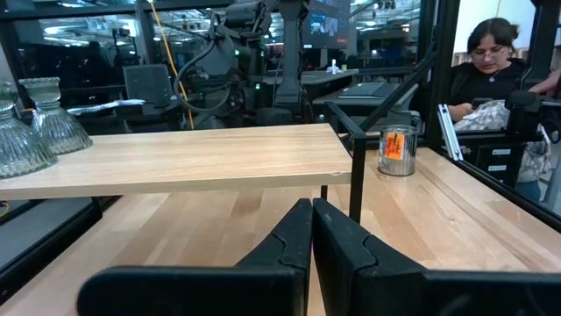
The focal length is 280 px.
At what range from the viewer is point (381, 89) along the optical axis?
4.100ft

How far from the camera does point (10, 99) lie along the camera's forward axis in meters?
0.30

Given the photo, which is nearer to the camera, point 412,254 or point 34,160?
point 34,160

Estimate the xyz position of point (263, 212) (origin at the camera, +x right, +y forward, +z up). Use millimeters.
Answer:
(-33, 480, -88)

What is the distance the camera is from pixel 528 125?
739mm

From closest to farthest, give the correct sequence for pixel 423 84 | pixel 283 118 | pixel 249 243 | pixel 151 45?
pixel 249 243, pixel 283 118, pixel 423 84, pixel 151 45

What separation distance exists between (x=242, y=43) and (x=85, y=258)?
0.39 metres

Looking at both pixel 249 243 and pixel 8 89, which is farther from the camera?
pixel 249 243

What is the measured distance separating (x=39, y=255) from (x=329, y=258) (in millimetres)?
469

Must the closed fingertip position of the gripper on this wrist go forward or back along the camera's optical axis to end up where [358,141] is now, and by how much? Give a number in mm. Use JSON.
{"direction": "forward", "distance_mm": 130}

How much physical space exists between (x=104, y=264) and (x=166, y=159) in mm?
188

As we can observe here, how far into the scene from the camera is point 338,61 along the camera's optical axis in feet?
5.02

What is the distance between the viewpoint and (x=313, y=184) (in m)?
0.26

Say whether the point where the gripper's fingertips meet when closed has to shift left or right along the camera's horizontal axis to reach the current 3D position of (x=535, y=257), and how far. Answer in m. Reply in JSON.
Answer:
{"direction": "right", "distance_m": 0.300}

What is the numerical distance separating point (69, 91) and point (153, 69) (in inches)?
45.49

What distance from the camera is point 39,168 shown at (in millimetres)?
300

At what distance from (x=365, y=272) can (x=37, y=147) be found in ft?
1.25

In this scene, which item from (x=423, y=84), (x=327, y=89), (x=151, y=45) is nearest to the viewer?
(x=423, y=84)

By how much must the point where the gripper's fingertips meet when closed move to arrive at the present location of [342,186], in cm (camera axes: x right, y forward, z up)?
(10.5, 44.1, -3.1)

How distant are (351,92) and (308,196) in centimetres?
86.0

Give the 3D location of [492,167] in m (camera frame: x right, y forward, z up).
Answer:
(0.572, 0.768, -0.017)

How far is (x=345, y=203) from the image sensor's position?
1.616ft

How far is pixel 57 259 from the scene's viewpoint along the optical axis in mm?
392

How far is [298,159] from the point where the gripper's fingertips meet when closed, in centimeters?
18.2

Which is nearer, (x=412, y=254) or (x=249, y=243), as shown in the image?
(x=412, y=254)

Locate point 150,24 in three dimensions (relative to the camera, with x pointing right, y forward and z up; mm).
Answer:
(-1452, 3079, 1495)

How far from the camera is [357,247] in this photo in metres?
0.07
